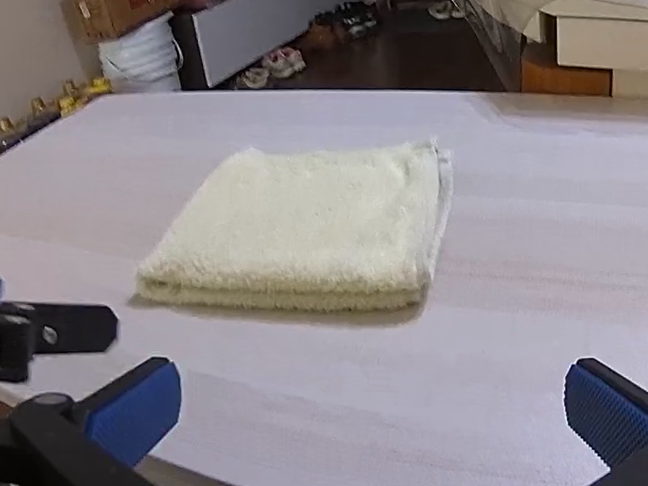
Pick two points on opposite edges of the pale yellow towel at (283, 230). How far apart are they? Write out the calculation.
Real size ≈ 15.0 cm
Endpoints: (164, 236), (444, 224)
Apparent size = sqrt((444 - 164)^2 + (236 - 224)^2) = 280 px
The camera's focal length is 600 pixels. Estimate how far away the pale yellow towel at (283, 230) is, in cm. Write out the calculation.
Distance from the camera = focal length * real size / apparent size = 600 * 15.0 / 280 = 32.1 cm
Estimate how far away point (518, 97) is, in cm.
46.8
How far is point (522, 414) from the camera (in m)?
0.21
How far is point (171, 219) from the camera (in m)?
0.36
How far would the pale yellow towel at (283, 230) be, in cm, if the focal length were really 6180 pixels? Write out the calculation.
Distance from the camera = focal length * real size / apparent size = 6180 * 15.0 / 280 = 331.1 cm
